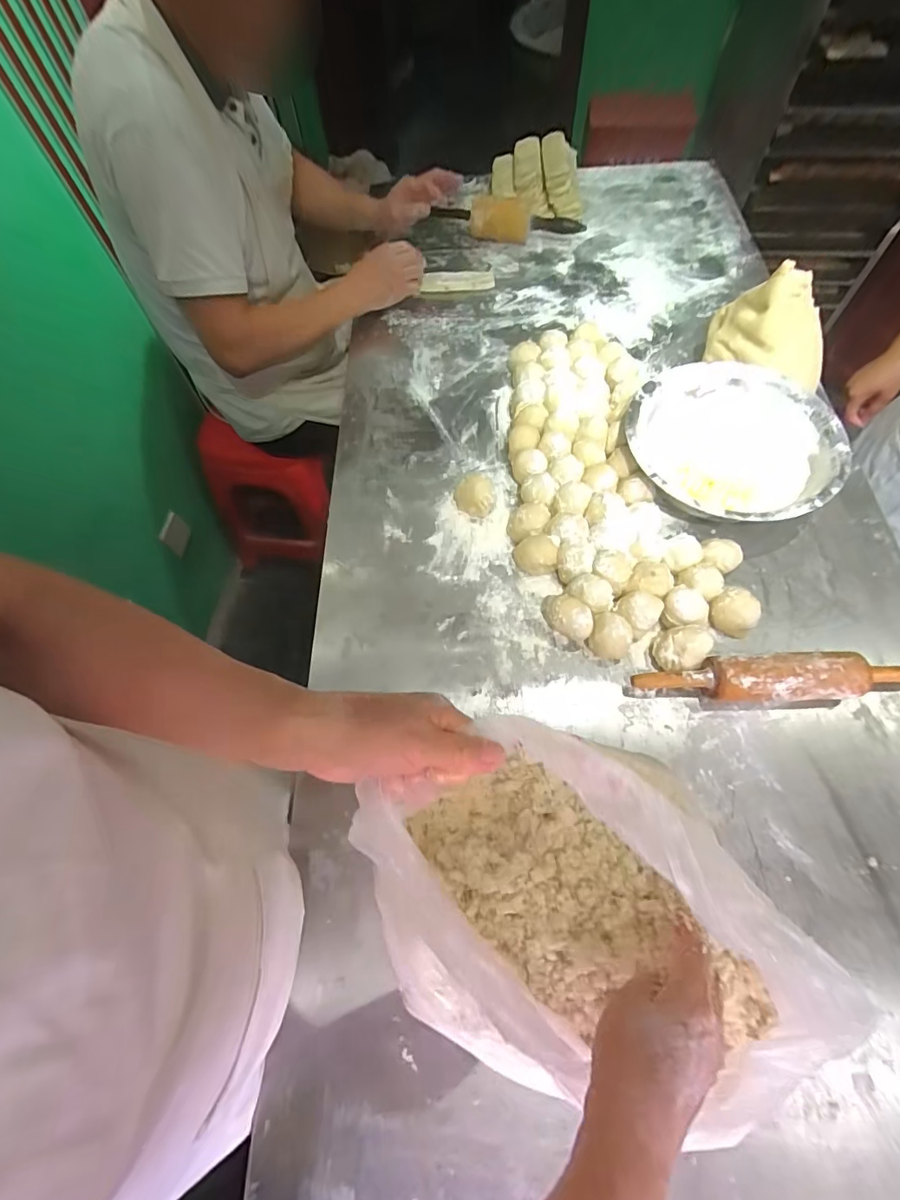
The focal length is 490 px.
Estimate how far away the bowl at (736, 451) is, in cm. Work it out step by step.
Edge pixels: (625, 441), (849, 441)
True span ≈ 32.0 cm
Span in the image = 849 - 625 = 224 px
Distance = focal length × true span / span in the image = 490 × 32.0 / 224 = 70.0 cm
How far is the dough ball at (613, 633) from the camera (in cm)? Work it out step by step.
Edge pixels: (611, 611), (611, 661)
True span ≈ 6.2 cm
Span in the image = 661 - 611 = 50 px
Distance = focal length × true span / span in the image = 490 × 6.2 / 50 = 60.8 cm
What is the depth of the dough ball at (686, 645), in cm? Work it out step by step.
Edge pixels: (650, 647), (713, 647)
True span ≈ 7.8 cm
Span in the image = 713 - 650 = 63 px
Distance = focal length × true span / span in the image = 490 × 7.8 / 63 = 60.7 cm
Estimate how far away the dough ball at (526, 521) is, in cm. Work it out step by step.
Edge pixels: (507, 532), (549, 511)
True span ≈ 6.6 cm
Span in the image = √((549 - 507)² + (532 - 511)²) = 47 px
Distance = focal length × true span / span in the image = 490 × 6.6 / 47 = 68.8 cm
